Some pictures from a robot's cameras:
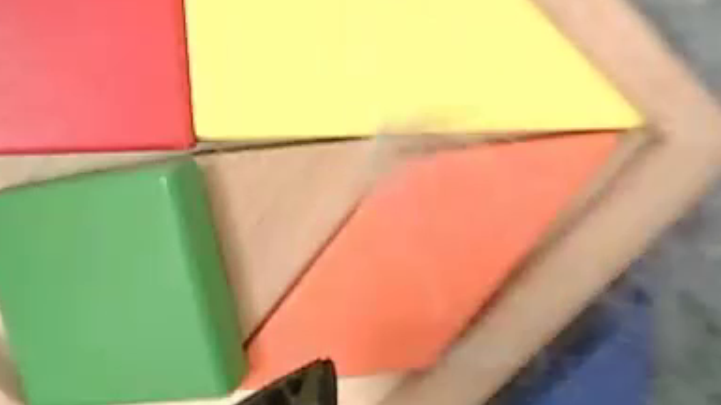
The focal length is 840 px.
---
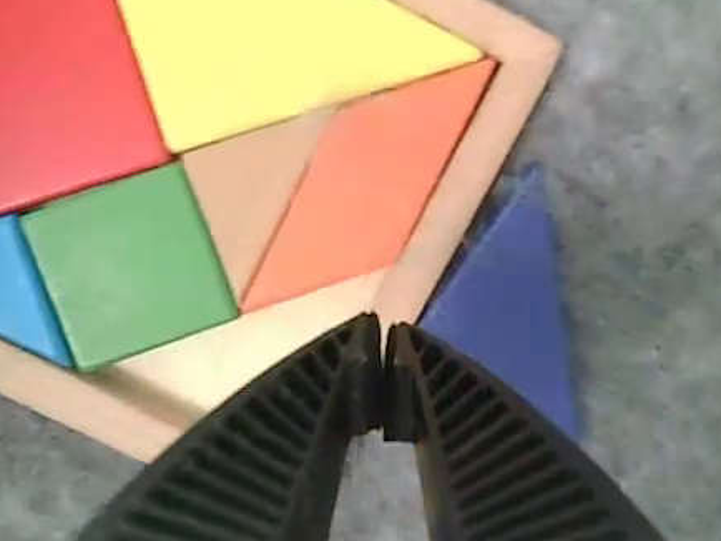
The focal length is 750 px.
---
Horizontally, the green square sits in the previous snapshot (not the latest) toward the left.
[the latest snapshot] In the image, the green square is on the left.
